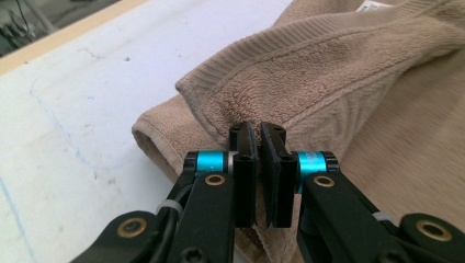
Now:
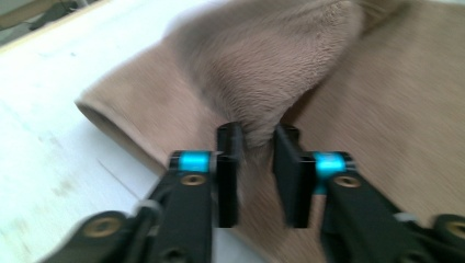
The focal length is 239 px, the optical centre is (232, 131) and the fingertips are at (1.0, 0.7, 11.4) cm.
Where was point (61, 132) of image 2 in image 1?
[118, 167]
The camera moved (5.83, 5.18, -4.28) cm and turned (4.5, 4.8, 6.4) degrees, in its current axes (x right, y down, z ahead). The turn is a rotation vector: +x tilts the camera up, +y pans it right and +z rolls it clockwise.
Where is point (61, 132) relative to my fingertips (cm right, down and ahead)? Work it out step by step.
Match in image 1: (118, 167)
Lens distortion: small
Corrected for the turn = (118, 167) rotated by (-4.5, -4.8, -6.4) degrees = (96, 203)
Parallax in y = 203 - 132 = 71 px
Pixels from centre = 203 - 131 = 72 px
Depth = (focal length * move down - pixels from centre * move ahead) / parallax = (239 * 5.18 - 72 * (-4.28)) / 71 = (1238.02 - (-308.16)) / 71 = 1546.18 / 71 = 21.8 cm
Right of the camera: about -15.8 cm
Down from the camera: about 0.0 cm
Offset = (right, down, depth) - fingertips = (-15.8, 0.0, 21.8) - (1.0, 0.7, 11.4) = (-16.8, -0.7, 10.4) cm
Would the fingertips close on that exact spot? no
